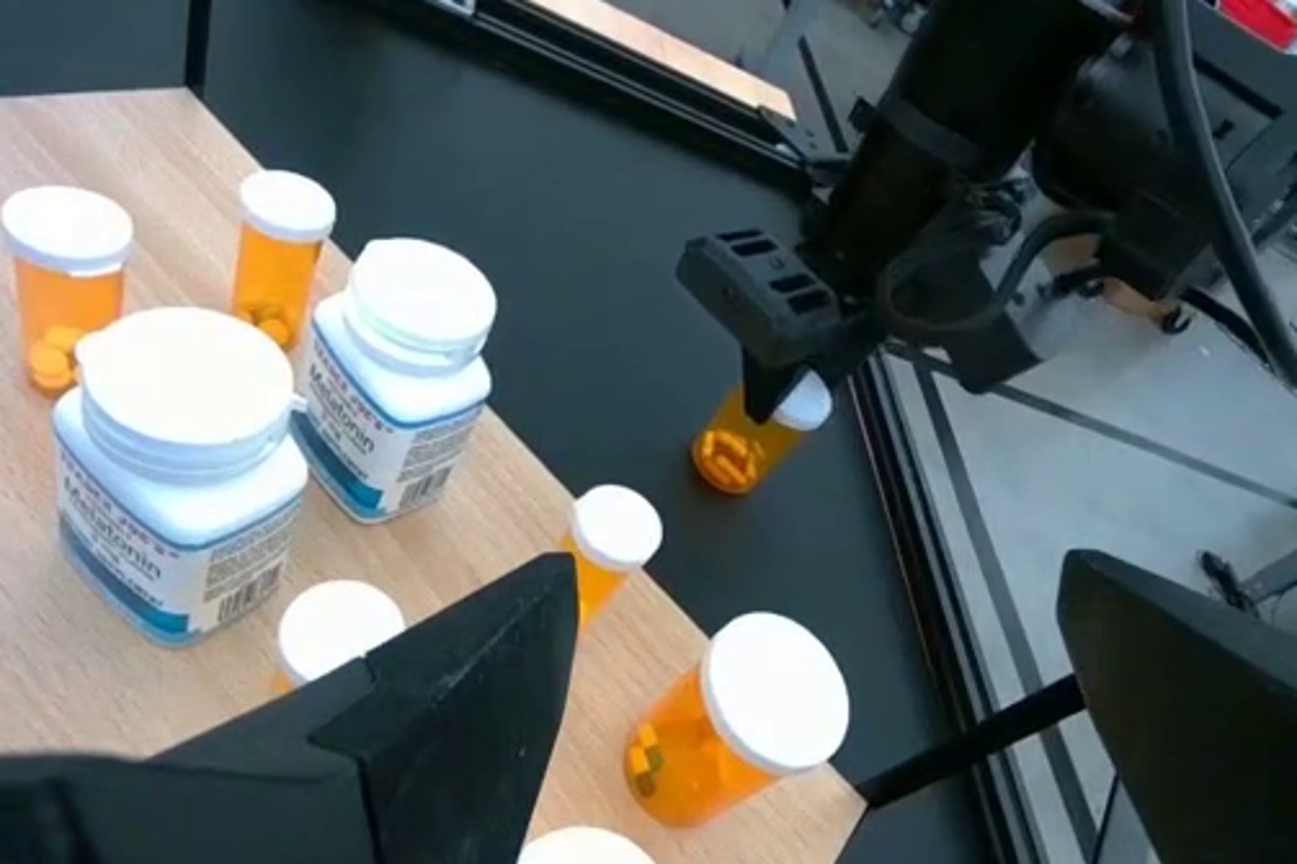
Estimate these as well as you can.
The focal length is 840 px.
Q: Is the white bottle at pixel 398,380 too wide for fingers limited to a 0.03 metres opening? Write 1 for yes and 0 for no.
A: 1
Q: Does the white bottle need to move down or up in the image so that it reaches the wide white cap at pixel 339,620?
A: down
